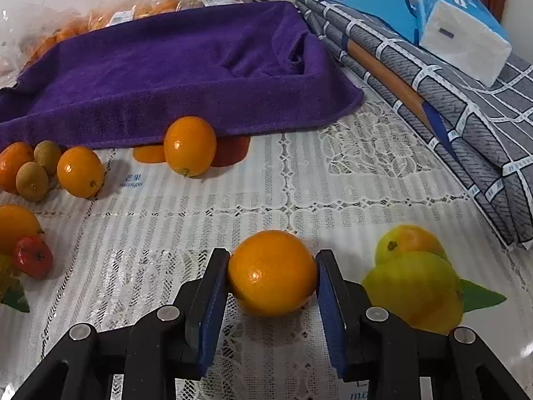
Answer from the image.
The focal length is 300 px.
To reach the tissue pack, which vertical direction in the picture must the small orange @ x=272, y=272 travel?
Up.
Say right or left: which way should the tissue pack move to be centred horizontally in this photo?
Left.
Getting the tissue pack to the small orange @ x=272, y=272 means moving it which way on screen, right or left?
Left.
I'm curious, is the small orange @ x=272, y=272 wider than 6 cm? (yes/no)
No.
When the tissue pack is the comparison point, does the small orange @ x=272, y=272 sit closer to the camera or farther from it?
Closer.
